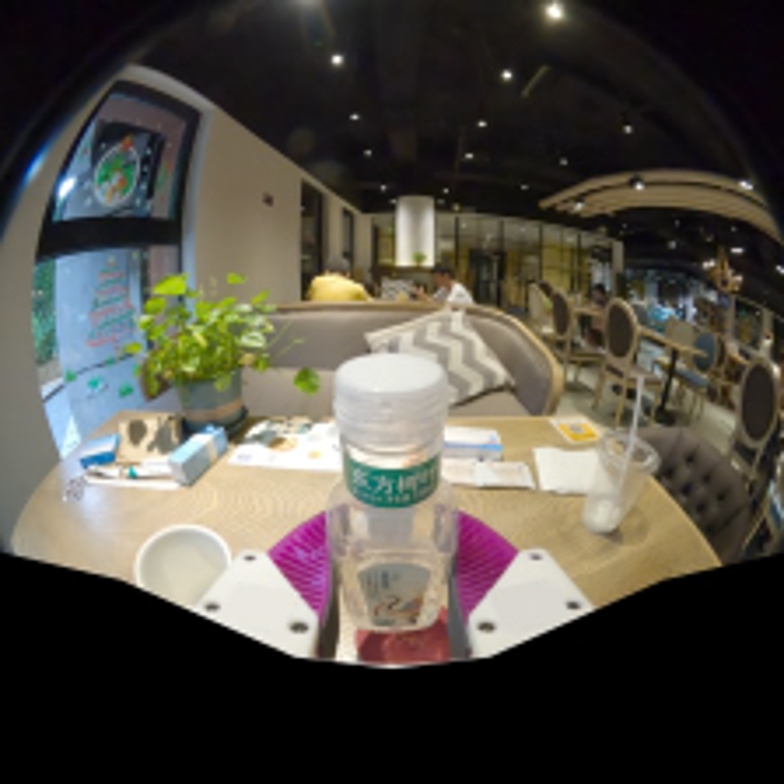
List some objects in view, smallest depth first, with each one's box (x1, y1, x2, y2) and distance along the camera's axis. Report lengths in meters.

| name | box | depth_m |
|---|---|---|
| white cup | [133, 525, 231, 609] | 0.168 |
| clear plastic cup | [581, 430, 662, 532] | 0.259 |
| blue tissue box | [168, 427, 228, 486] | 0.361 |
| potted green plant | [126, 273, 318, 434] | 0.402 |
| white paper | [536, 448, 598, 494] | 0.405 |
| white paper | [441, 458, 536, 490] | 0.418 |
| white paper | [228, 420, 343, 472] | 0.474 |
| chevron pillow | [364, 308, 514, 406] | 1.220 |
| gray sofa | [242, 301, 564, 416] | 1.429 |
| wooden chair | [592, 298, 662, 427] | 1.844 |
| wooden chair | [553, 290, 606, 385] | 2.489 |

